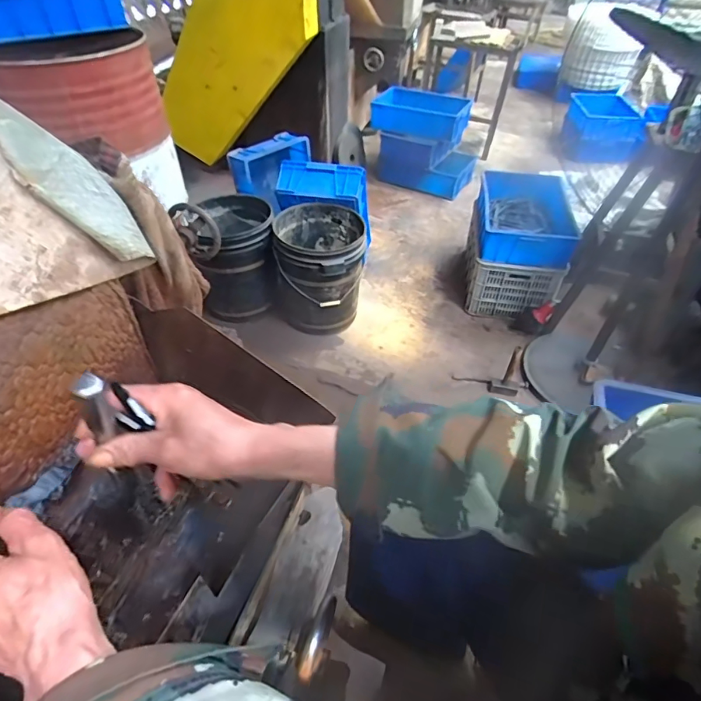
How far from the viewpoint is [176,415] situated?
0.365m

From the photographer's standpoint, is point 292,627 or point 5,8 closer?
point 292,627

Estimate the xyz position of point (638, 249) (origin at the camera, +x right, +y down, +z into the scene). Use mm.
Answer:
(1068, -372, 1719)

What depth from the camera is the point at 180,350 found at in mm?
626

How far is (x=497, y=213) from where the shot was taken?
83.69 inches

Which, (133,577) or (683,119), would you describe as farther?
(683,119)

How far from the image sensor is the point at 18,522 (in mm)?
323

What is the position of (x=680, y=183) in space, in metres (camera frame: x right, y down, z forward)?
(0.955, -0.483, 1.342)

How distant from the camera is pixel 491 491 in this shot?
35.3 centimetres

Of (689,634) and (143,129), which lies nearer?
(689,634)

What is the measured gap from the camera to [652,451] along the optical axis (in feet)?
0.961

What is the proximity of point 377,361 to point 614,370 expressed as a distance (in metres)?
0.896

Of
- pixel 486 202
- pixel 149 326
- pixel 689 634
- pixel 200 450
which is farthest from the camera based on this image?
pixel 486 202

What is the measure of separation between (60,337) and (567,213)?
2127 millimetres

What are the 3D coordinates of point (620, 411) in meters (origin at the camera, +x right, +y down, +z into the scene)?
(0.424, 0.096, 0.729)

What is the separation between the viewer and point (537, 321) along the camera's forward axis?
6.581ft

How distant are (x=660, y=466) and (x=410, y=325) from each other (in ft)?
5.897

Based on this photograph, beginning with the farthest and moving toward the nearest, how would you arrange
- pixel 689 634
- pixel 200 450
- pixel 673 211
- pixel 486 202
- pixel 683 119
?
pixel 486 202 → pixel 673 211 → pixel 683 119 → pixel 200 450 → pixel 689 634

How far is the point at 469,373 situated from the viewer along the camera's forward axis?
1850 mm

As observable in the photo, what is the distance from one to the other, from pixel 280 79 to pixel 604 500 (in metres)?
2.547

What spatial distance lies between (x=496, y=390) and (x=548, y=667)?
58.64 inches

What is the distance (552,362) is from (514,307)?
0.330m

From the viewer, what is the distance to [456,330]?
2.043 meters
